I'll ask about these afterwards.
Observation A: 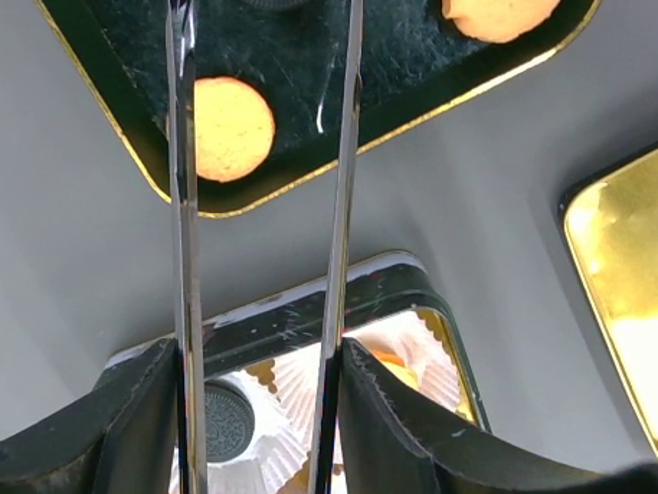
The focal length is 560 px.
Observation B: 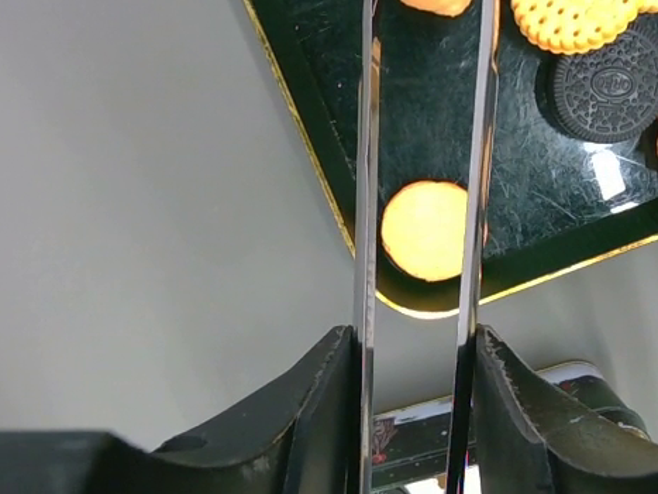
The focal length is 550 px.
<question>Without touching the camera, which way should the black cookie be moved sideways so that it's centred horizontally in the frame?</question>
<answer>Left.</answer>
